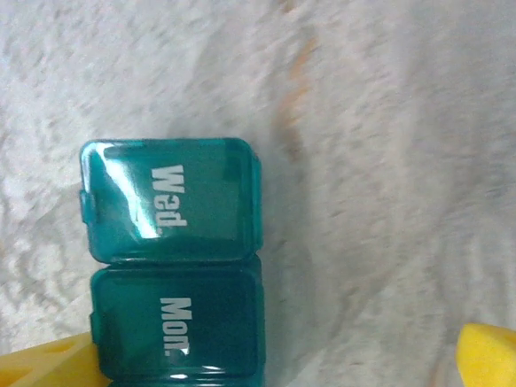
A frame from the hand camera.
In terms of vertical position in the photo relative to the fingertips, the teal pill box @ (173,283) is further up.
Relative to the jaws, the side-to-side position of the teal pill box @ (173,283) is 2.8 centimeters to the left.
